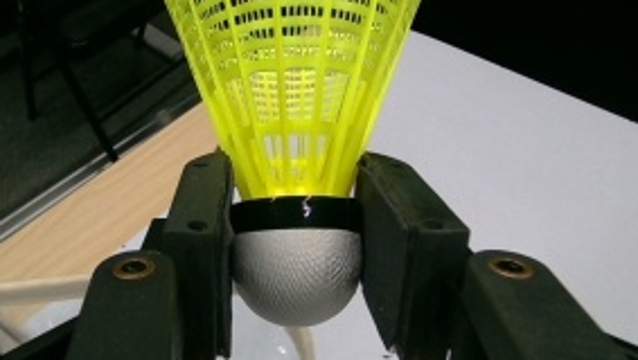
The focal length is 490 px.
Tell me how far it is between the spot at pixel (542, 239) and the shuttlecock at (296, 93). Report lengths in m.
0.368 metres.
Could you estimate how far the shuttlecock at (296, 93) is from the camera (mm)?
85 millimetres.
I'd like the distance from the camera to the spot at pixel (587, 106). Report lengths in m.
0.502 metres.
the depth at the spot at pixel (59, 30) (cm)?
97.4 centimetres.
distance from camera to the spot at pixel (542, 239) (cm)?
40.2 centimetres.
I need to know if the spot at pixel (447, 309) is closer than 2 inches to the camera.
No.
